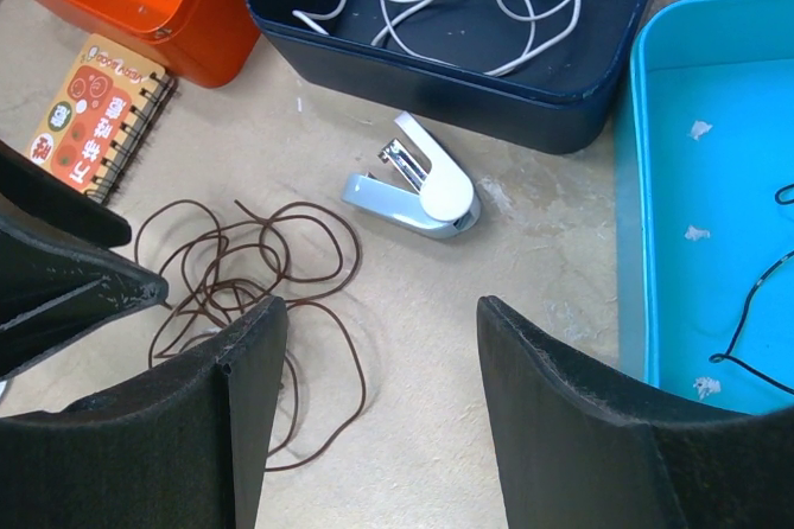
**Starting at the gripper's fingertips, how far do you go along each camera axis (x right, y down, z forward) to get to the small orange notebook? Answer in m as x, y, z.**
(-0.177, -0.117, 0.185)

**Express the location of the small pale blue stapler relative to the camera as a 3D vector in m, with the axes being x right, y down, z forward.**
(0.024, -0.019, 0.243)

